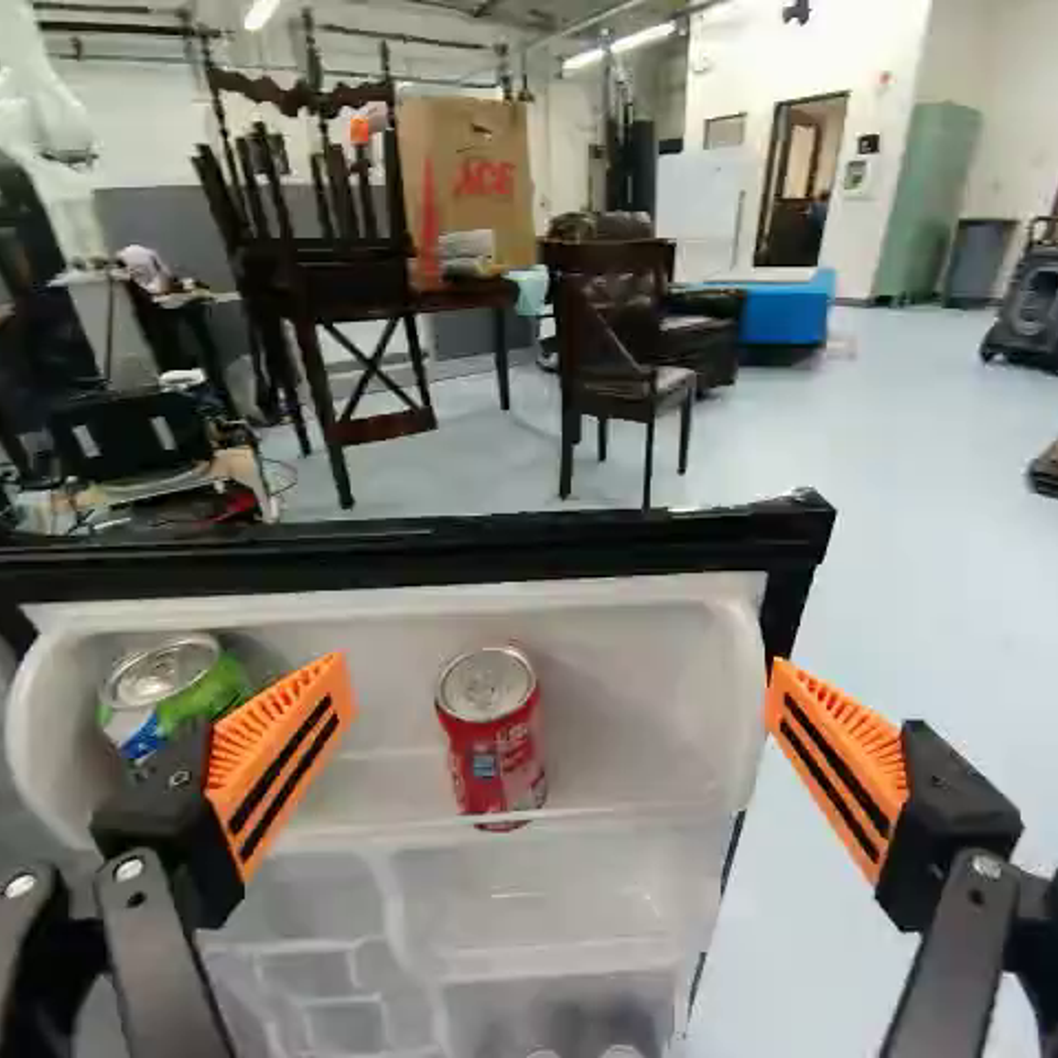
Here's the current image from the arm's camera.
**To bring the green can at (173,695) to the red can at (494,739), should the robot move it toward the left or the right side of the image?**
Right.

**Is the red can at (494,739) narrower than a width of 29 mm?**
No.

